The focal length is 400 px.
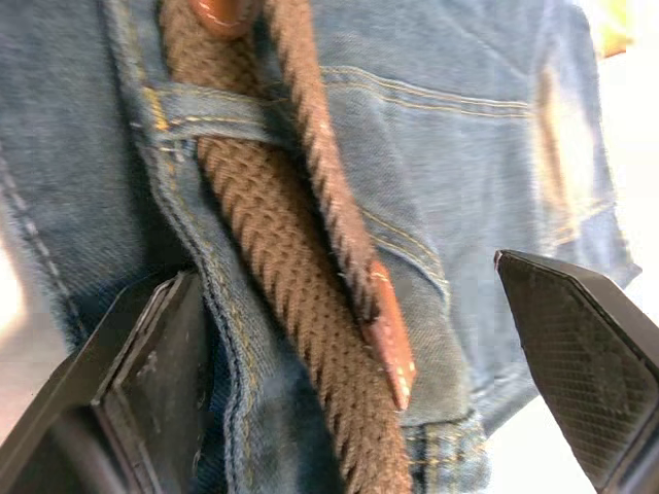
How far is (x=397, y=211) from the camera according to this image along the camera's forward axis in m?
0.128

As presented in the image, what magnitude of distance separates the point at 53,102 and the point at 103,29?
19 mm

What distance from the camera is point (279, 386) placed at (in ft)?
0.281

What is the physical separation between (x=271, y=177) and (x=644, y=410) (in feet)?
0.250

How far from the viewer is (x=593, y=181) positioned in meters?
0.291

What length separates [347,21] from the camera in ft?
0.448

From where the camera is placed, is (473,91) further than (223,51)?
Yes

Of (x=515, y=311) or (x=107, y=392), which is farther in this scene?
(x=515, y=311)

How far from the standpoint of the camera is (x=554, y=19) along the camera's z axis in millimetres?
265

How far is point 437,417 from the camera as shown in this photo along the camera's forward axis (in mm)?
110

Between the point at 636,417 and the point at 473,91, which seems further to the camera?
the point at 473,91

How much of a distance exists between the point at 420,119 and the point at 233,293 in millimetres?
115

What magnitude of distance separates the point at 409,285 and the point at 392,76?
8.0cm

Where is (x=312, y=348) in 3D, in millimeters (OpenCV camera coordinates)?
(-4, 21, 81)

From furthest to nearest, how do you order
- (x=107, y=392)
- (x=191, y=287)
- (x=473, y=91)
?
(x=473, y=91), (x=191, y=287), (x=107, y=392)

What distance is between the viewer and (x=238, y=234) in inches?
3.21

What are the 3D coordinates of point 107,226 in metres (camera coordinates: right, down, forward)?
(-0.046, -0.003, 0.083)

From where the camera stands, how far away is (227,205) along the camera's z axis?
8.2 cm

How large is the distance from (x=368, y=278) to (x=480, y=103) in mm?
148

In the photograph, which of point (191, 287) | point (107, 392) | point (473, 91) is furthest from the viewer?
point (473, 91)

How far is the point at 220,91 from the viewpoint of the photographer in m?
0.089

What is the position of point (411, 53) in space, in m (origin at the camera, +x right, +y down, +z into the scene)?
(0.032, -0.075, 0.160)

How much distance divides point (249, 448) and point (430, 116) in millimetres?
140
